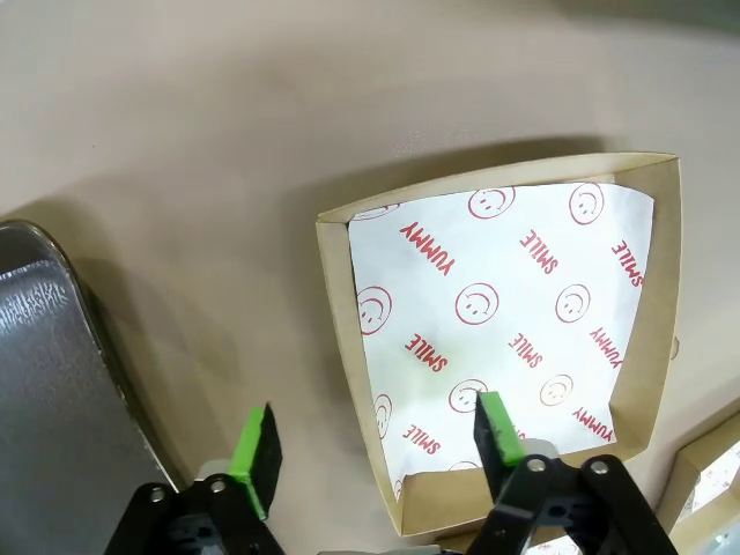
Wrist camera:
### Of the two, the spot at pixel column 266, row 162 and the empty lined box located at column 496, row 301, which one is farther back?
The empty lined box located at column 496, row 301 is more distant.

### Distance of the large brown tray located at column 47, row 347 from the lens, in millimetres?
It's 149 millimetres away.

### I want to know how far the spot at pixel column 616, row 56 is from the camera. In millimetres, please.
135 millimetres, roughly.

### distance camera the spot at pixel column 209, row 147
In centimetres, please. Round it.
The spot at pixel column 209, row 147 sits about 13 centimetres away.

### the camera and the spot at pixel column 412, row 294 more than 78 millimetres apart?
yes

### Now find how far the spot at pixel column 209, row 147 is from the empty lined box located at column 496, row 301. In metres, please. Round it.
My estimate is 0.12 metres.

